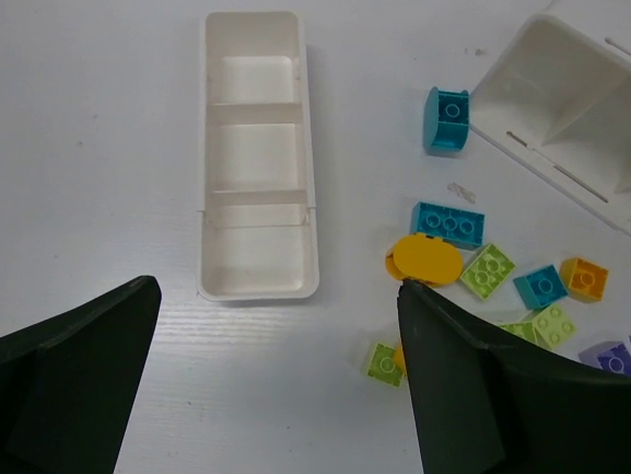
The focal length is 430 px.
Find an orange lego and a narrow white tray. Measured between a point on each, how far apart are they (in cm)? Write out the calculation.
Orange lego: at (584, 277), depth ≈ 40.1 cm
Narrow white tray: at (256, 162), depth ≈ 42.9 cm
Difference in the image plane ≈ 33.1 cm
Depth difference = 42.9 − 40.1 = 2.8 cm
Total distance = √(difference in the image plane² + depth difference²) = √(33.1² + 2.8²) = 33.2 cm
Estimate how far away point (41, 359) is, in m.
0.08
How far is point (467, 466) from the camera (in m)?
0.09
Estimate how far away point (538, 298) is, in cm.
39.5
